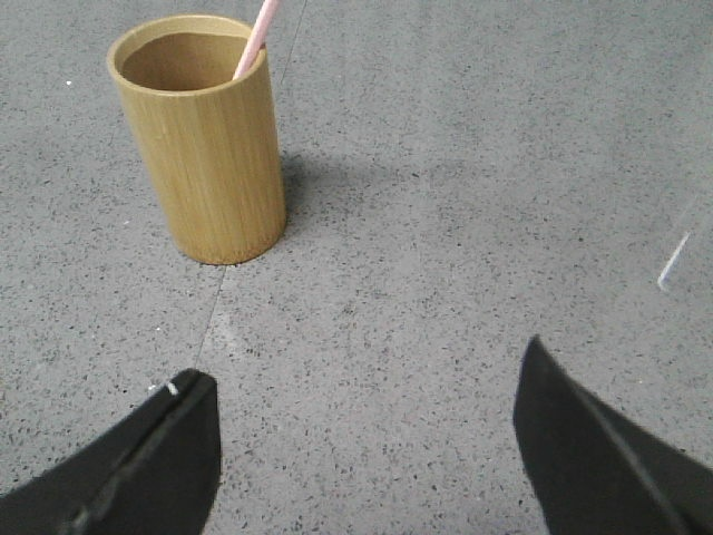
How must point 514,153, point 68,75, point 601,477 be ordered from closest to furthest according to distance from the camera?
point 601,477
point 514,153
point 68,75

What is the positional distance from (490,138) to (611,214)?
0.368ft

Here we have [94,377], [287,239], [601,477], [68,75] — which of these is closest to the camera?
[601,477]

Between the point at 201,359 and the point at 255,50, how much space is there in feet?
0.574

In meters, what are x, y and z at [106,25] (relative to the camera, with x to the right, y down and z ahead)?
(-0.255, -0.237, 0.572)

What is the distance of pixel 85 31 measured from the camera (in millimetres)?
564

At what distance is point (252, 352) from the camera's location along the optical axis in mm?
323

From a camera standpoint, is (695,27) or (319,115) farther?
(695,27)

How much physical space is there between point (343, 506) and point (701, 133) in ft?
1.342

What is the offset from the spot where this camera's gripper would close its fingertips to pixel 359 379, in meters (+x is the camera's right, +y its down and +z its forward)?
(0.001, 0.039, 0.195)

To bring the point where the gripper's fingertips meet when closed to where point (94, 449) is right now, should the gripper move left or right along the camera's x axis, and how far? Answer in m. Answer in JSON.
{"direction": "left", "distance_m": 0.042}

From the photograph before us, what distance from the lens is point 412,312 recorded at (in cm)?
34.1

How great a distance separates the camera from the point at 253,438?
0.291 metres

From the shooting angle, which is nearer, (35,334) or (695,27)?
(35,334)

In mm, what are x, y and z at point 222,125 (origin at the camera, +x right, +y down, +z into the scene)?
(-68, -67, 285)

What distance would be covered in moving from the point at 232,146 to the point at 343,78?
9.50 inches

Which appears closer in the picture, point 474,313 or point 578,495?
point 578,495

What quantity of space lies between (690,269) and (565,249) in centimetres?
7.8

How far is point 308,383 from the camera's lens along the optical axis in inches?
12.21

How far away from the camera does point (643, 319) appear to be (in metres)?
0.337

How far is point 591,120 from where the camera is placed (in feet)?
1.525

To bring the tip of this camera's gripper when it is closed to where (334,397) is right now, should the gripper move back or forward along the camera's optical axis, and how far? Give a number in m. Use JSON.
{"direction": "forward", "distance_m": 0.189}

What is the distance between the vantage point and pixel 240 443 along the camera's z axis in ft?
0.948

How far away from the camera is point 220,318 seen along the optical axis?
33.9 cm

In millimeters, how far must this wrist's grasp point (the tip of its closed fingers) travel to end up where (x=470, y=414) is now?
199

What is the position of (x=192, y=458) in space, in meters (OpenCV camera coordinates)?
(-0.029, 0.037, 0.100)

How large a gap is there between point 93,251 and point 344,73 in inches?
10.86
